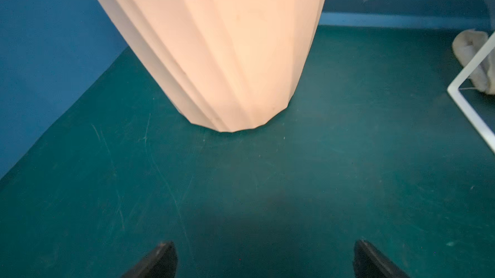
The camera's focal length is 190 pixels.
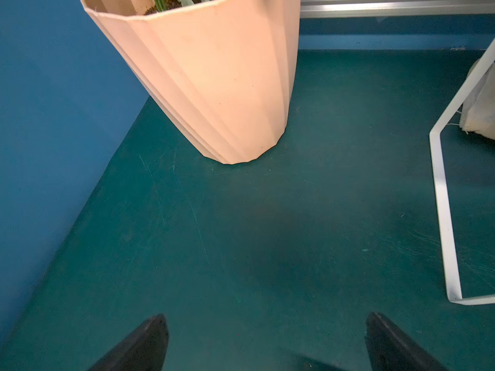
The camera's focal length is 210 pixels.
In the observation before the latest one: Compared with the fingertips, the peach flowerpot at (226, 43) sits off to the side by 0.021 metres to the left.
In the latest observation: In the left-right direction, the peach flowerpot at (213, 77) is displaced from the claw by 0.042 metres to the left.
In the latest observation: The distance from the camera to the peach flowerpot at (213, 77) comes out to 0.166 metres.
